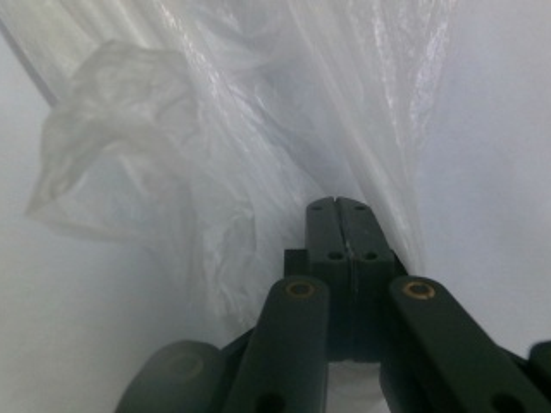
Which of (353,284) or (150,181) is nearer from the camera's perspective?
(353,284)

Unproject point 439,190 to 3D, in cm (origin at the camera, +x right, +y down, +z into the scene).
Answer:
(5.8, -0.6, 12.8)

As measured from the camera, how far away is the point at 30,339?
0.12 meters

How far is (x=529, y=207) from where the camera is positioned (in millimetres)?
127

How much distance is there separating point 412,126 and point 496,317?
0.07 metres

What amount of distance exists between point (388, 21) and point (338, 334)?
10.8 cm

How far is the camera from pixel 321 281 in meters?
0.07

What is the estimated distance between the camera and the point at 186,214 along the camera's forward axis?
117 millimetres

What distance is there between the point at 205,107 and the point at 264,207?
0.04 metres

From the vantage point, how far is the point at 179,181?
0.12 metres

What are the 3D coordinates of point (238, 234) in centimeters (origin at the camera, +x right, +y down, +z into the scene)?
(-1.2, 0.9, 12.2)

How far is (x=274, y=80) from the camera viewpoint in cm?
12.9

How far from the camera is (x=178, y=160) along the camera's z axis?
11.7cm

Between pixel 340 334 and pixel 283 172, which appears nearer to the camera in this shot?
pixel 340 334

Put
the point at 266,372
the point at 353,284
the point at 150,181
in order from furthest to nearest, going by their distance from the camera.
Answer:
the point at 150,181
the point at 353,284
the point at 266,372

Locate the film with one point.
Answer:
(222, 129)

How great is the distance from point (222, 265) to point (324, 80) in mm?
71

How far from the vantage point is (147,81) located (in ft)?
0.38
